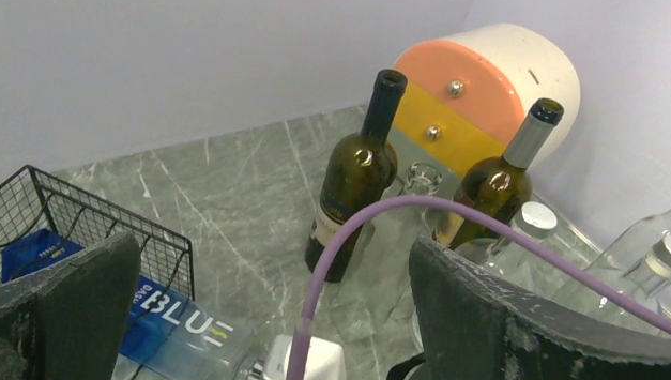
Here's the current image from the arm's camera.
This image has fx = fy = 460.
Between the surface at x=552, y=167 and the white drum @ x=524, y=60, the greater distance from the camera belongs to the surface at x=552, y=167.
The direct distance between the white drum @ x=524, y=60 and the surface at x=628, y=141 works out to 25.4cm.
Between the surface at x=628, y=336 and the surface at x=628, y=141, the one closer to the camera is the surface at x=628, y=336.
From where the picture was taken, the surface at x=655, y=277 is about 46.2cm away.
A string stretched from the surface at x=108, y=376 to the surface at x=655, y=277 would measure 49.9cm.
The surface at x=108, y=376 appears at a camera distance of 11.8cm.
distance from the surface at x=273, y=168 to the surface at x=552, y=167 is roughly 49.9cm
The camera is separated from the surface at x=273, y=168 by 74.2cm.
